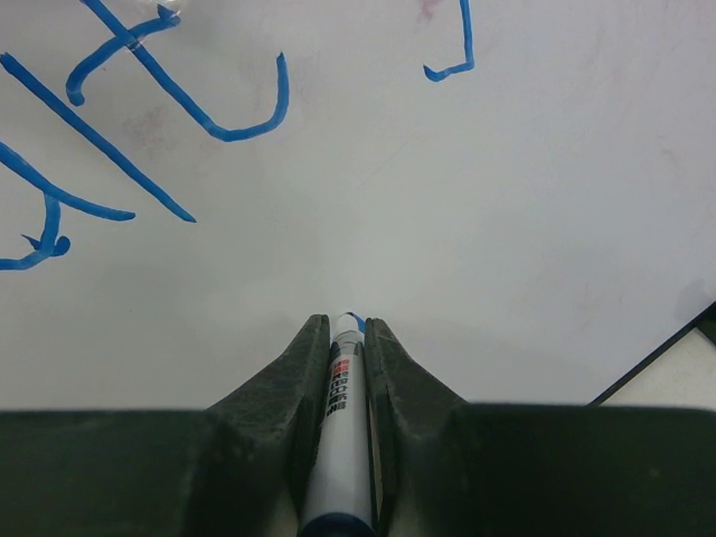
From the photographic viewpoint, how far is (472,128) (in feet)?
0.572

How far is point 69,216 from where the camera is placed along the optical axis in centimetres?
13.9

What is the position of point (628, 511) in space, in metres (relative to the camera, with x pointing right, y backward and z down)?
(0.016, -0.029, 0.015)

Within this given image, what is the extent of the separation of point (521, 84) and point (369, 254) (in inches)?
3.24

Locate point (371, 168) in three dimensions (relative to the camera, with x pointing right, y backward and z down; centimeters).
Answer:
(0.5, -16.7, -3.4)

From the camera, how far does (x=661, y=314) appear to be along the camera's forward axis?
261 millimetres

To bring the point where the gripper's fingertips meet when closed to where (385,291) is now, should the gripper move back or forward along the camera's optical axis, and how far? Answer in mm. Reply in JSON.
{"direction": "forward", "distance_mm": 40}

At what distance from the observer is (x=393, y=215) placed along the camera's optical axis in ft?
0.580

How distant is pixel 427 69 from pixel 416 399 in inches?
4.64

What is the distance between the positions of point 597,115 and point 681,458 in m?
0.192

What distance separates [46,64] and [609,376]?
282 mm

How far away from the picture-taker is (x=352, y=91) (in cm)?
15.4

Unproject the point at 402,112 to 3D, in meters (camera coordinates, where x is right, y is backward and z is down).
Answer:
(0.015, -0.163, -0.052)

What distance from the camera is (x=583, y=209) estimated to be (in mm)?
210

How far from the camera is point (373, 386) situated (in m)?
0.092

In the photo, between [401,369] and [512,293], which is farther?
[512,293]

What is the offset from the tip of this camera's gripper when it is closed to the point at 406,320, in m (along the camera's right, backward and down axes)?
(0.024, -0.049, 0.003)

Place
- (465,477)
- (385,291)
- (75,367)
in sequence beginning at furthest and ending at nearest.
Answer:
(385,291) → (75,367) → (465,477)

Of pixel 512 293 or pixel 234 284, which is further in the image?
pixel 512 293

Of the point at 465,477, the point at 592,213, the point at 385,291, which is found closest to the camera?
the point at 465,477

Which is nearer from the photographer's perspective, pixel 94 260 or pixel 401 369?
pixel 401 369

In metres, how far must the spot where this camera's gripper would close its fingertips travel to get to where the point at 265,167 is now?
0.056

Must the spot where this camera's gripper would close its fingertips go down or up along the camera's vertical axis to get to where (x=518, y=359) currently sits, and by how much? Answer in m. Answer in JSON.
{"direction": "down", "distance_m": 0.026}

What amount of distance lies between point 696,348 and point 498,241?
0.176 metres

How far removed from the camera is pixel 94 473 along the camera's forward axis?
0.099 feet

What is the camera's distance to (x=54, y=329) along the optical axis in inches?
5.87

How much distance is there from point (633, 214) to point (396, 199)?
0.123 m
